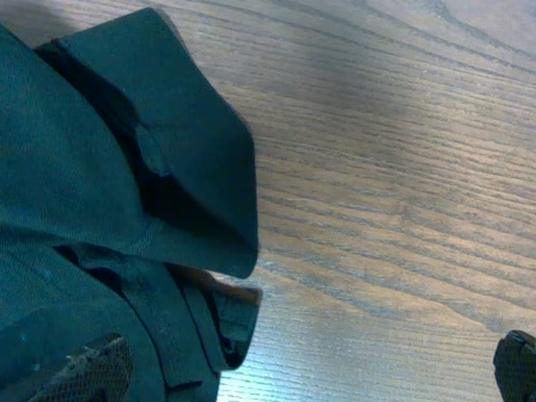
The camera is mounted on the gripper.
[request] To aim at the cloth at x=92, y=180, where should the TCP go, across and up or down, in centimetres? Round it.
[reply] left: 12, up: 0
[request] how far forward along the tool axis is the cloth relative to the finger tips
In centimetres, please. Round it.
[reply] 12
